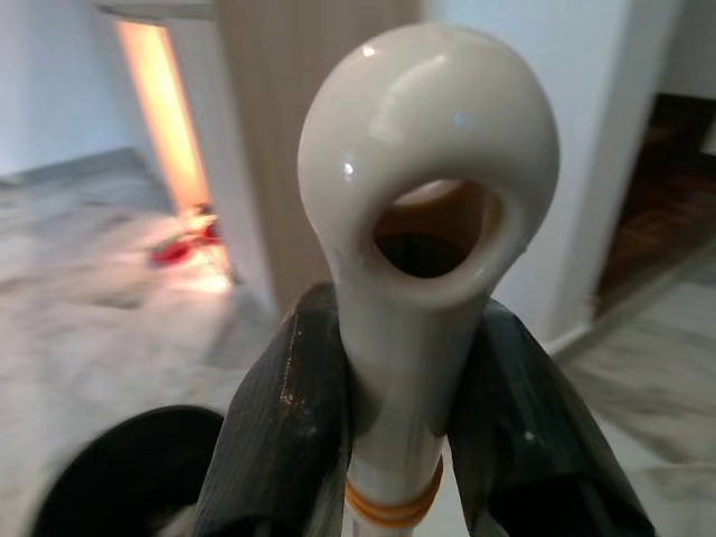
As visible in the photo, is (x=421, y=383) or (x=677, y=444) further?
(x=677, y=444)

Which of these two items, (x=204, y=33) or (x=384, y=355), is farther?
(x=204, y=33)

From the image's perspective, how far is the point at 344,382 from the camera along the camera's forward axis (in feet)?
0.210

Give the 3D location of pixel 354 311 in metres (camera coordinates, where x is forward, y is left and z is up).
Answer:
(0.063, 0.001, -0.006)

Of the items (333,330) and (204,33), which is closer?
(333,330)

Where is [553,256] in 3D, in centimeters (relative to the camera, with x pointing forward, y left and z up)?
(90.8, -37.8, 2.0)

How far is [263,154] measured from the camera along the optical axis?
91.2 centimetres

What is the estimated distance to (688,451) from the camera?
873 mm

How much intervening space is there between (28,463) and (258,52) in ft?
3.115

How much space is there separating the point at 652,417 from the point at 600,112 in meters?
0.625

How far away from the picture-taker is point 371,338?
64 millimetres

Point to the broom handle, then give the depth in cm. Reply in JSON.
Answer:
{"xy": [420, 223], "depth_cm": 6.4}

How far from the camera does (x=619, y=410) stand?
95.6 centimetres

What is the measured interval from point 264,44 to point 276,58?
32 millimetres

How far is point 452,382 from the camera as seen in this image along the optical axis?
7.3 cm

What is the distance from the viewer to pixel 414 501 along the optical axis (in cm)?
10.0

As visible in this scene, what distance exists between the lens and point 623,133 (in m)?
0.827

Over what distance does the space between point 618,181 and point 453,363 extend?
3.115 ft
